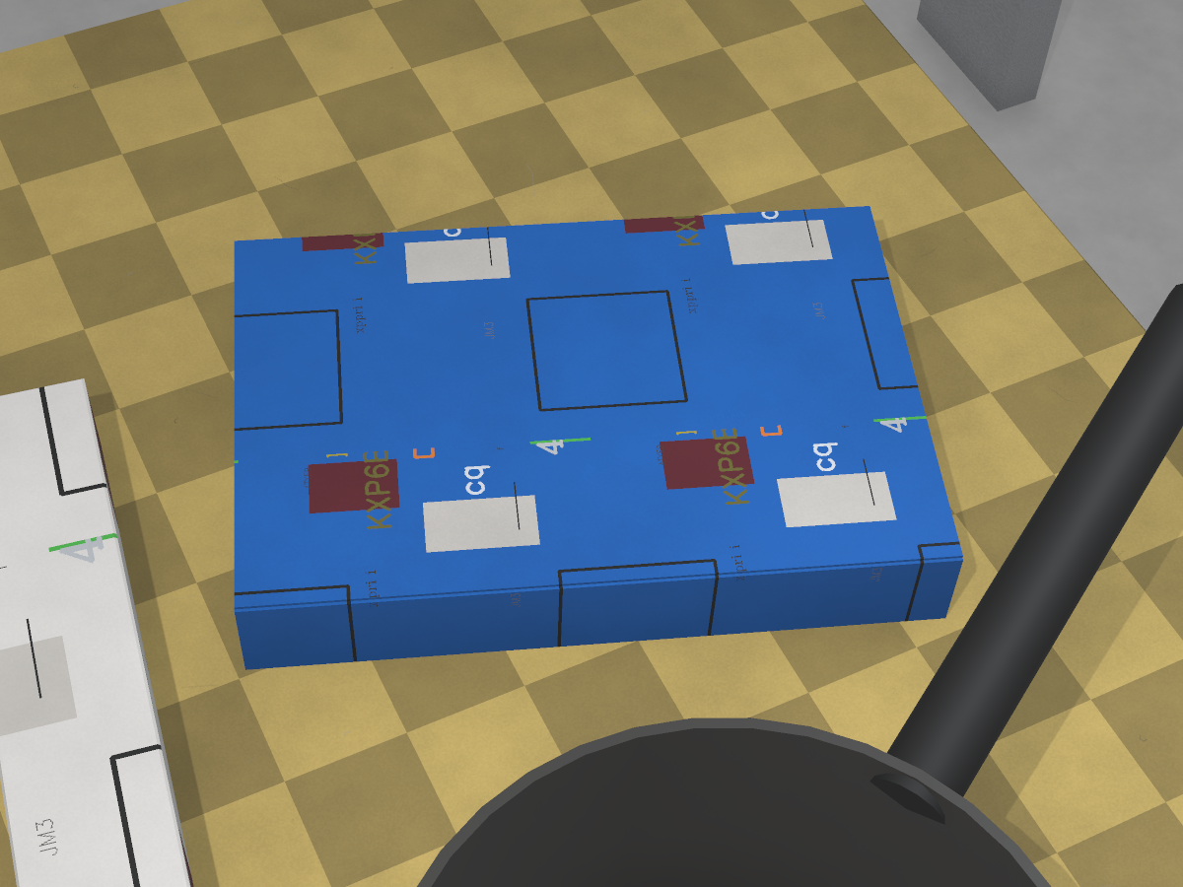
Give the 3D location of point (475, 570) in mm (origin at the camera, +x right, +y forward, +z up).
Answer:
(-35, 613, -38)

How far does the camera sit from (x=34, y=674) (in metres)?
0.58

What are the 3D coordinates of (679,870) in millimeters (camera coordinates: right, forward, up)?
(25, 568, -119)

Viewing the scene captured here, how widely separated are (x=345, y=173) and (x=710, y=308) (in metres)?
0.16

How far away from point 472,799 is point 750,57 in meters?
0.34

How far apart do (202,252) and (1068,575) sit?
1.146 ft

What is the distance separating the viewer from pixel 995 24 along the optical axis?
73.75 inches

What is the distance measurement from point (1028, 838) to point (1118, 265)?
4.208 ft

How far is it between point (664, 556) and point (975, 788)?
116mm

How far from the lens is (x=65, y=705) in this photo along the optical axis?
57.6 cm

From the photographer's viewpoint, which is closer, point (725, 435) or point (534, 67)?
point (725, 435)

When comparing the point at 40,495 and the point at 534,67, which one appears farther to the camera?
the point at 534,67

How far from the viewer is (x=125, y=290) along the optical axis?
0.72m

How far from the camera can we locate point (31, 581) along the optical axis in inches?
23.67

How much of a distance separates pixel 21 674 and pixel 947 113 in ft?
1.36

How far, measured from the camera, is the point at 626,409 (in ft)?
2.14

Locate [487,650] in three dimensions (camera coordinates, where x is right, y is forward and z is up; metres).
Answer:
(-0.032, 0.634, -0.064)

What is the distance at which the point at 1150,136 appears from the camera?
6.271 feet

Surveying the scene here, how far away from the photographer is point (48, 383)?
0.69 meters

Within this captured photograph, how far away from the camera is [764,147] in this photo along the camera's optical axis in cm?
77.8
